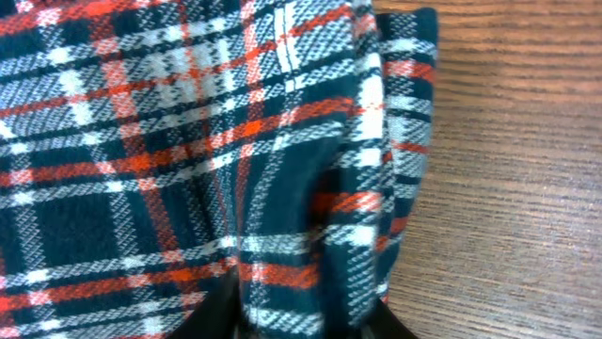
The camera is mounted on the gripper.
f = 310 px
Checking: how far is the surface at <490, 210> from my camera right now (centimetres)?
~10.6 centimetres
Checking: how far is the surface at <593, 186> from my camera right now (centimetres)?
~9.9 centimetres
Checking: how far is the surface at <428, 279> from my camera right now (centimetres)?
~11.1 centimetres
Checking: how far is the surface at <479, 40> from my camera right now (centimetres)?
~10.4 centimetres
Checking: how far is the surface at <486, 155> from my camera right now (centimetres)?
~10.5 centimetres
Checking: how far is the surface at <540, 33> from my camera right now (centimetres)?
~10.1 centimetres
